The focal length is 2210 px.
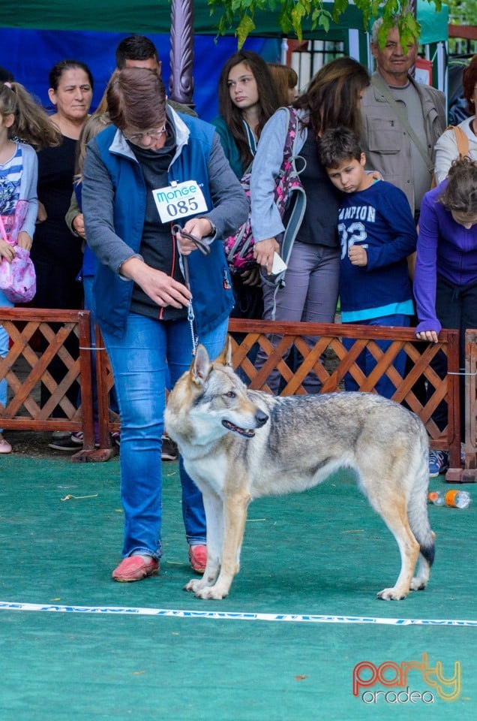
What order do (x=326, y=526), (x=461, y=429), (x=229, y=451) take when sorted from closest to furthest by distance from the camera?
(x=229, y=451), (x=326, y=526), (x=461, y=429)

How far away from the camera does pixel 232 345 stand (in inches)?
584

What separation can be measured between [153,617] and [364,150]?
736cm

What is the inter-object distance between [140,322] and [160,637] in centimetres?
182

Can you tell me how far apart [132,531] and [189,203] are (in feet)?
4.94

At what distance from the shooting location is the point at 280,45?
802 inches

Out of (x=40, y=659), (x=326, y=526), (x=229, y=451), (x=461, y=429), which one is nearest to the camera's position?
(x=40, y=659)

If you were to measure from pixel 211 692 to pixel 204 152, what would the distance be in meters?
3.31

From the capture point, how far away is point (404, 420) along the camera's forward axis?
9718 mm

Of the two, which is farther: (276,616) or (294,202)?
(294,202)

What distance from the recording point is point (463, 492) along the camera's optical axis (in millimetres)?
12922

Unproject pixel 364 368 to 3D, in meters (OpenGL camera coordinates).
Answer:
(0.86, -0.05, -15.06)

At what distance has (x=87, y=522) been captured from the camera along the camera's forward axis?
11977mm

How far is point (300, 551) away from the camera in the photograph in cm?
1095

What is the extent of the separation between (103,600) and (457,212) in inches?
212

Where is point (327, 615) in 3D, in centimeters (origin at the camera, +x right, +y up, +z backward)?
(35, -100, -866)

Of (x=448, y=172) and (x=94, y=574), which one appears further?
(x=448, y=172)

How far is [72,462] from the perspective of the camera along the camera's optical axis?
14950 millimetres

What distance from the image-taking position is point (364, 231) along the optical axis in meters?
14.5

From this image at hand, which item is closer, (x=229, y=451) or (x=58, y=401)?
(x=229, y=451)

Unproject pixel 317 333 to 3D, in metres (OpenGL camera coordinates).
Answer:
(0.53, 0.18, -14.69)

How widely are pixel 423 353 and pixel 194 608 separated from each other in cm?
597

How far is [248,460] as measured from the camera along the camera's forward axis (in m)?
9.48
